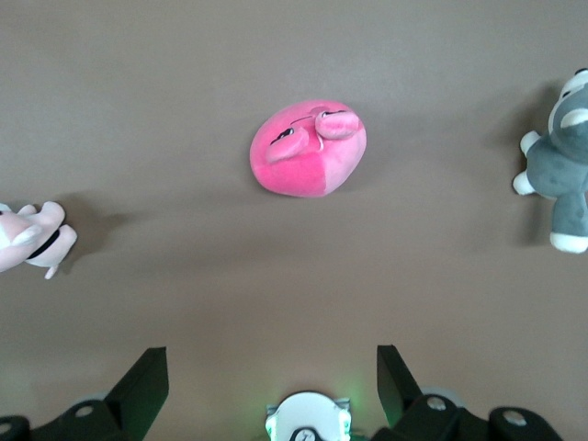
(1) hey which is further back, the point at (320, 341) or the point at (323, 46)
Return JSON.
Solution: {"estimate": "point at (320, 341)"}
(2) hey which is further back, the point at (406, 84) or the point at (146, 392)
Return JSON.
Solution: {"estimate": "point at (406, 84)"}
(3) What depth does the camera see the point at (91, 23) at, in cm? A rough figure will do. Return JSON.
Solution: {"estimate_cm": 60}
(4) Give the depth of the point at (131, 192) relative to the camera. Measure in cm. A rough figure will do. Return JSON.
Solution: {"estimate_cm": 67}
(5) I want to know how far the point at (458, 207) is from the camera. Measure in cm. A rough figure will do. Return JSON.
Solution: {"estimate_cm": 66}
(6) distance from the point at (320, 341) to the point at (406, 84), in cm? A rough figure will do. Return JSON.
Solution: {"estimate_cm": 52}
